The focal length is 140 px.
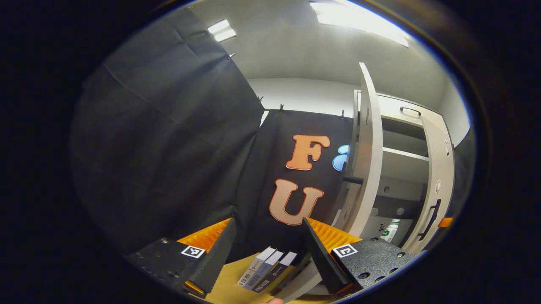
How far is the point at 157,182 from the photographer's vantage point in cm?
35.6

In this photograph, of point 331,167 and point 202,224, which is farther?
point 331,167

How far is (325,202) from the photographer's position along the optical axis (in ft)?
2.262

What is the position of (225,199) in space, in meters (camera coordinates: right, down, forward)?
(-0.257, 0.297, 0.714)

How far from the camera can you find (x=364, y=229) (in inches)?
16.48

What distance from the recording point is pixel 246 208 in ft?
2.584

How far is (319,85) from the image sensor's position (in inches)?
71.03

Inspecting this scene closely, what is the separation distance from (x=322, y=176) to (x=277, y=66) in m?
2.305

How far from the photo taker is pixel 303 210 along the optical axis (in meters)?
0.708

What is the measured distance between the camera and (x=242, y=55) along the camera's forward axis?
1.820 meters

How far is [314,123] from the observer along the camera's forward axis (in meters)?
0.979

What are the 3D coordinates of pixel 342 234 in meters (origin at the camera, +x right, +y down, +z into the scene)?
(0.065, 0.081, 0.088)

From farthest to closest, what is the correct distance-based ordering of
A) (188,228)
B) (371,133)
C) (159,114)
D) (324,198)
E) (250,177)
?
(250,177)
(324,198)
(188,228)
(159,114)
(371,133)

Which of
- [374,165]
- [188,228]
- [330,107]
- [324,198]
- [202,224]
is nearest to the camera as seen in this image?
[374,165]

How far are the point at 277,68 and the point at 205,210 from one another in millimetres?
2612

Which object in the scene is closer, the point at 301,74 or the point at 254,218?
the point at 254,218

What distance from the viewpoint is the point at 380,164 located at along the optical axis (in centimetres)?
11.8

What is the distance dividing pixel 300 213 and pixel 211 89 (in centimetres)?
90.4

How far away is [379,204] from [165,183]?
933mm

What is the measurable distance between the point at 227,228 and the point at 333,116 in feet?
3.553

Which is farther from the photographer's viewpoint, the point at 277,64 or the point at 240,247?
the point at 277,64

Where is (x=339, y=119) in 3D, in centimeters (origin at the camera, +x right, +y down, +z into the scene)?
(53.7, -30.8, 91.1)

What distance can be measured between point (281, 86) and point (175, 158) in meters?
2.285
